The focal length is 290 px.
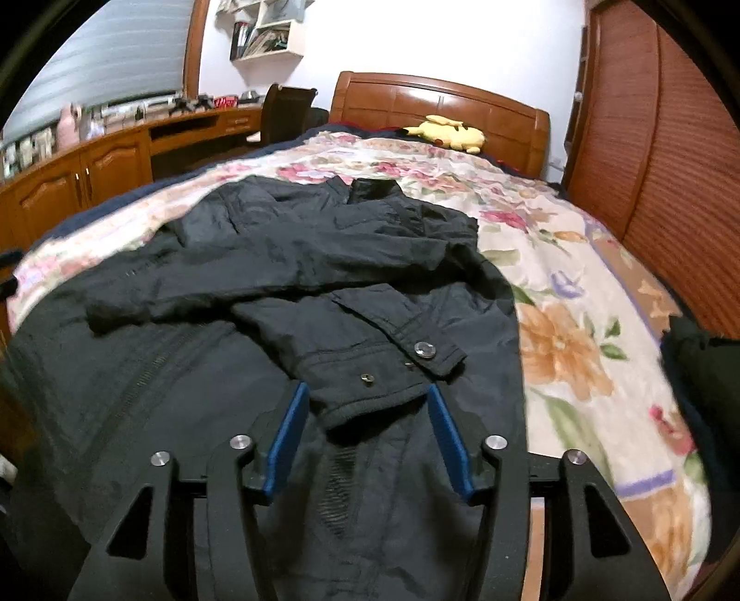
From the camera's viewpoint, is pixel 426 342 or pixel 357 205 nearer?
pixel 426 342

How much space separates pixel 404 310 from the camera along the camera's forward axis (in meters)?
0.237

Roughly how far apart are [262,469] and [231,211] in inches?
16.50

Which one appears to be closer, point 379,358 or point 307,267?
point 379,358

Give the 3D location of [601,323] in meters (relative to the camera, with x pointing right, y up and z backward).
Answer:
(0.329, -0.012, -0.307)

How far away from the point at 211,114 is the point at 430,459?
178.8 cm

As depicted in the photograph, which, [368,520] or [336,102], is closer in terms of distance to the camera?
[368,520]

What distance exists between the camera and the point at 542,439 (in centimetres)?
16.3

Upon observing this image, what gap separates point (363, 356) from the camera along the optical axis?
0.189 m

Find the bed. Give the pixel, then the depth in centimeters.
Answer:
(440,99), 136.1 centimeters

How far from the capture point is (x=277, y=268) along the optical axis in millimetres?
237

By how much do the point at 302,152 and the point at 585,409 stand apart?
1.250m

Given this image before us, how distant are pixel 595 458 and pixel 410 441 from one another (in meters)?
0.159

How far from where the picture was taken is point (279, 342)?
180mm

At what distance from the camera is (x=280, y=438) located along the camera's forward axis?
0.078 metres

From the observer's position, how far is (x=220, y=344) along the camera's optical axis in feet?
0.613

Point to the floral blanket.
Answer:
(577, 323)

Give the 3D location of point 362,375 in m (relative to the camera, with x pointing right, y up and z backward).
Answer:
(-0.005, -0.037, -0.174)

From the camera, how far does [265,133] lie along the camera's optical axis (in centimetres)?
112.6
